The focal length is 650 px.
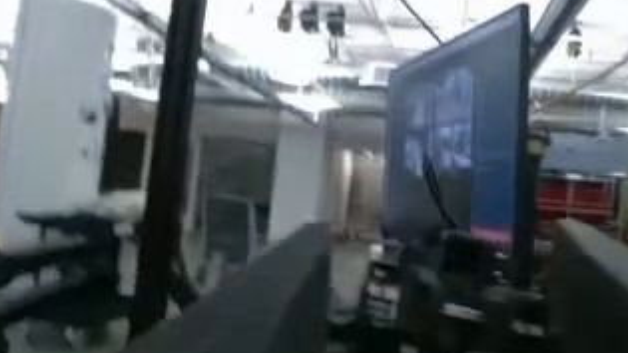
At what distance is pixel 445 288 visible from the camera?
0.585 metres

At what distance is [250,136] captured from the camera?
464.3 centimetres

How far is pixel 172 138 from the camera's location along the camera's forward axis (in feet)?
2.450

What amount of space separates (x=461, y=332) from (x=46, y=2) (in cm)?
331.0

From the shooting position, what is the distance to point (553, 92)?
452.1cm

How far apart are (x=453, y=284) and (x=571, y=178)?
4.174 m

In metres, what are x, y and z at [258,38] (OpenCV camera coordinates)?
(-0.391, -0.997, 4.706)

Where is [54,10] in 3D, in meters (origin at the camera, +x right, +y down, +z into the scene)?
(-1.303, -0.843, 3.379)

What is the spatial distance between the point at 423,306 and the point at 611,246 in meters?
0.507

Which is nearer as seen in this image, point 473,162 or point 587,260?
point 587,260

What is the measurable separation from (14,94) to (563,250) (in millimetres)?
3463

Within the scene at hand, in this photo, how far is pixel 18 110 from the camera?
126.69 inches

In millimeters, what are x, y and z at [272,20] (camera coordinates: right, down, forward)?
(-294, -1134, 4720)

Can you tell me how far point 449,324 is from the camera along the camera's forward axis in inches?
22.13

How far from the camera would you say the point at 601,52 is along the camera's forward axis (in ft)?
14.609

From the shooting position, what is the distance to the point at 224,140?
4.626 metres

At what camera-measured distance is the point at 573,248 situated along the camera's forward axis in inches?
3.65

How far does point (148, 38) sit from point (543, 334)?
4555 millimetres

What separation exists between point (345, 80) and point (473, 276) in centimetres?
420.0
